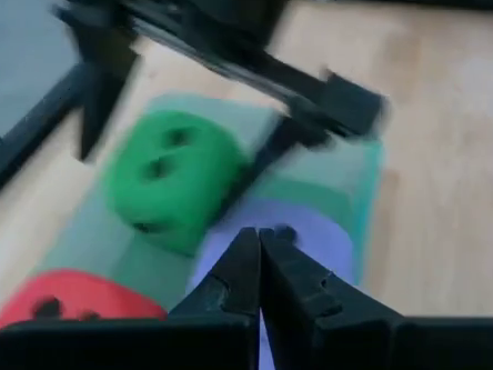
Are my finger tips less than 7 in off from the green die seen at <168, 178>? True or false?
true

